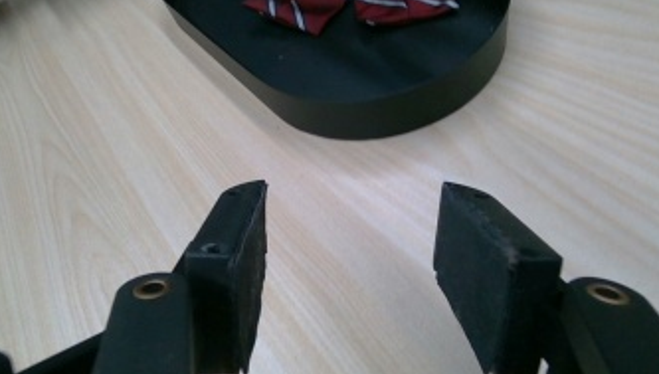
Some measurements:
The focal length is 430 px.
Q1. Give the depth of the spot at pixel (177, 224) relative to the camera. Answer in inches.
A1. 8.9

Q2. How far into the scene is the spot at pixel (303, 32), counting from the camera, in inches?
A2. 11.4

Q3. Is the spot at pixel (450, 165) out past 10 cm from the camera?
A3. yes

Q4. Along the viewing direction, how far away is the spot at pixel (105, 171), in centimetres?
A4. 26.2

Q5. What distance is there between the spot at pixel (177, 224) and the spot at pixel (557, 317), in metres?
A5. 0.195

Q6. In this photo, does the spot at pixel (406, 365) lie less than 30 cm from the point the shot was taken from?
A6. yes

